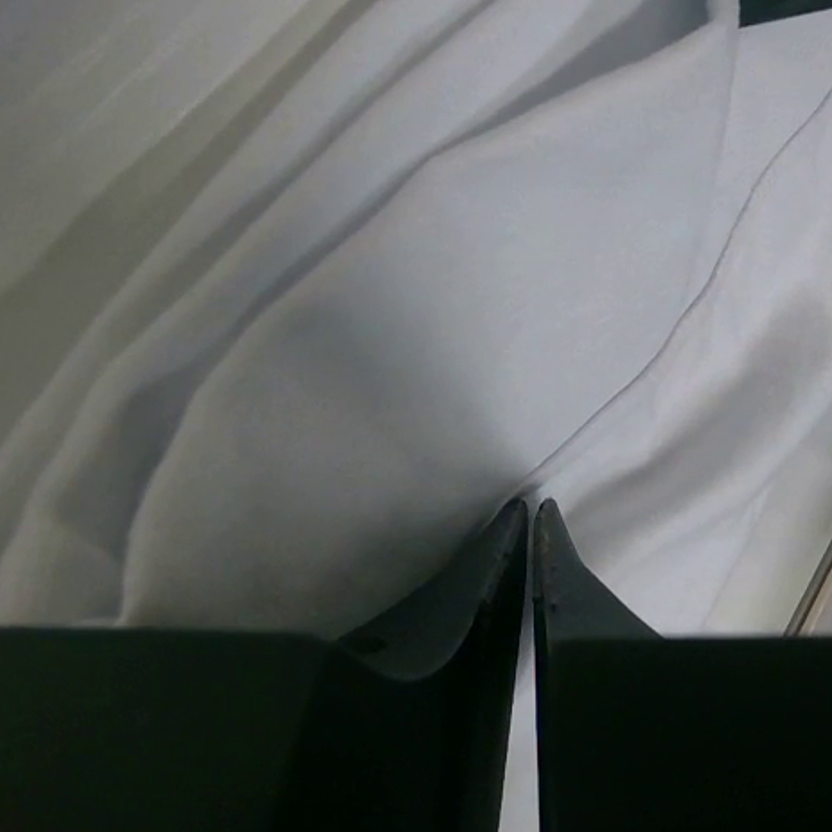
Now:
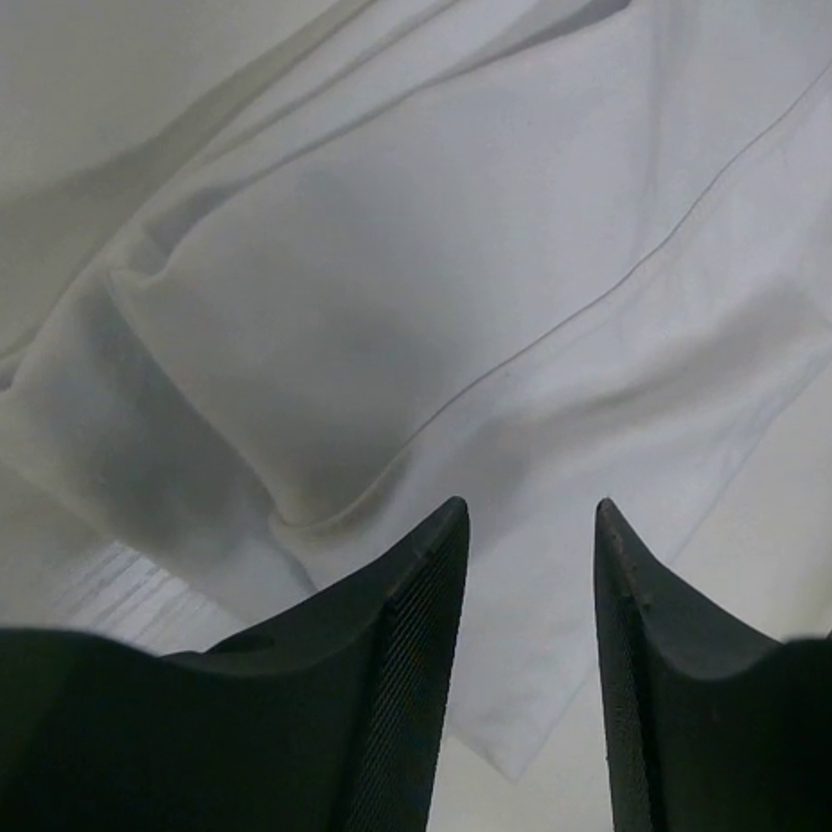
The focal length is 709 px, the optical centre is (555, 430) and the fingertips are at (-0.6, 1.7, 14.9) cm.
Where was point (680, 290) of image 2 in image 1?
[709, 330]
